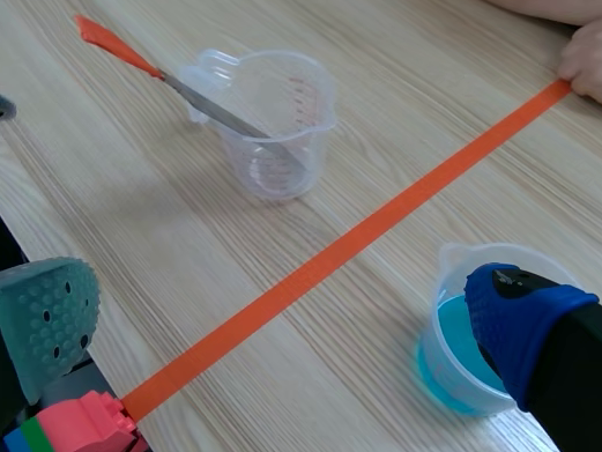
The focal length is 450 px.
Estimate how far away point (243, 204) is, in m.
0.380
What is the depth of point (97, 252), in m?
0.353
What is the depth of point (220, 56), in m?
0.342
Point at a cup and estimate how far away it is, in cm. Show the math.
Position in the image: (279, 90)
Opposite edges: (244, 57), (315, 181)
Size in the image = √((315 - 244)² + (181 - 57)²) = 143 px
Actual size ≈ 10.8 cm
Distance = focal length × actual size / size in the image = 450 × 10.8 / 143 = 34.0 cm
